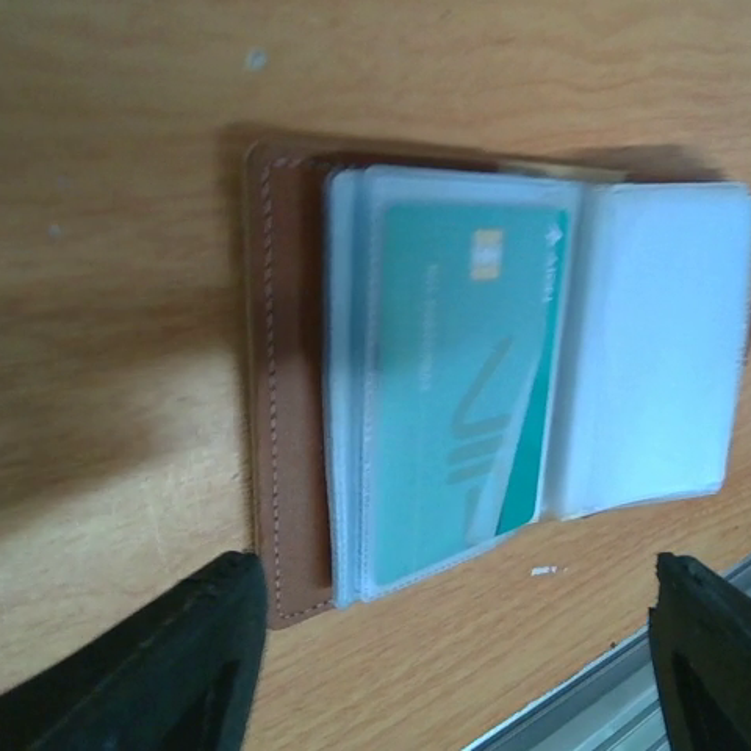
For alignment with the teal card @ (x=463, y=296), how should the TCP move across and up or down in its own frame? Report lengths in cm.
0.1 centimetres to the right / 2.8 centimetres up.
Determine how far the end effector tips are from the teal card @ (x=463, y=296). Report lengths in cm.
6.3 centimetres.
